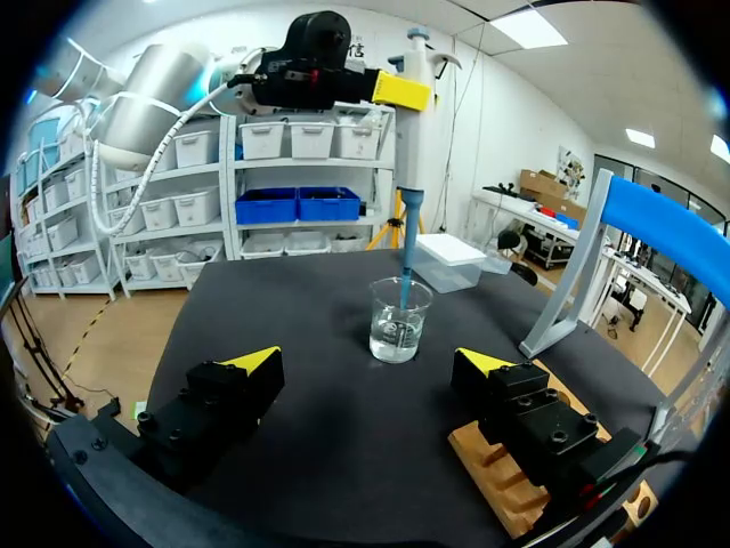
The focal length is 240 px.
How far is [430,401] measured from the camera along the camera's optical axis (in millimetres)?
214

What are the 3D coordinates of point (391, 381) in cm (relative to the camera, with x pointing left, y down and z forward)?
(-2.4, 12.5, 23.8)

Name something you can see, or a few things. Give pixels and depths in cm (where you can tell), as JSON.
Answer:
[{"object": "wooden rack", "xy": [501, 485]}, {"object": "beaker", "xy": [398, 321]}, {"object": "pipette", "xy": [413, 138], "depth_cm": 16.8}]

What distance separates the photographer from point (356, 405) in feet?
0.68

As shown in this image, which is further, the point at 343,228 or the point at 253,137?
the point at 343,228

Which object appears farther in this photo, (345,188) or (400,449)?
(345,188)

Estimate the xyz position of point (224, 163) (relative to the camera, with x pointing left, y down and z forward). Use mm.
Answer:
(935, -657, 1239)

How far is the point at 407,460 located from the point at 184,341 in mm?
299

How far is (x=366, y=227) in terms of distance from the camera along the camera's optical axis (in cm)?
219.1

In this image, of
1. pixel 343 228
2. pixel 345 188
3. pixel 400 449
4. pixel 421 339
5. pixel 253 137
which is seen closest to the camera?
pixel 400 449

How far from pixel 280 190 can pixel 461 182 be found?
74.58 inches

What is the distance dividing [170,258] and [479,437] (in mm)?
1944

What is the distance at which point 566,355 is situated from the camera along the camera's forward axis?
0.26m

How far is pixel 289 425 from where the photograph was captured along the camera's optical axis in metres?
0.18

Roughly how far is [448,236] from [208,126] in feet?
6.71

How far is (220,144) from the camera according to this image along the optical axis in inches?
46.10

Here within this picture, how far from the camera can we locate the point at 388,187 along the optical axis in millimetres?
2129

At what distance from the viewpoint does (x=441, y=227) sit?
252.3cm
